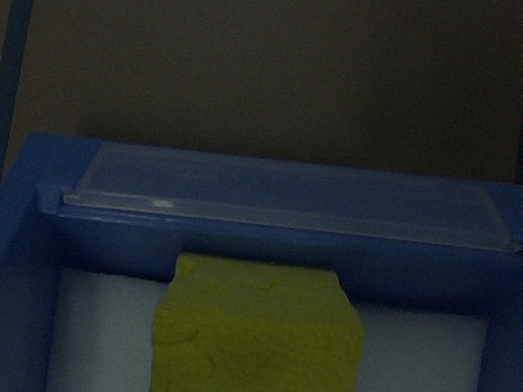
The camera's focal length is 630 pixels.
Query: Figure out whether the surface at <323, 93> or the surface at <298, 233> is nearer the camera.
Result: The surface at <298, 233>.
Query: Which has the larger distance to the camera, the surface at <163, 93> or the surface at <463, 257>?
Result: The surface at <163, 93>.
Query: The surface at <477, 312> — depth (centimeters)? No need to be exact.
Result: 25 cm.
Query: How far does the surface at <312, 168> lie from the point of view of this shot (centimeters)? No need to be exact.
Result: 23 cm.
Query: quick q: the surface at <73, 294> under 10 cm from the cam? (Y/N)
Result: N.
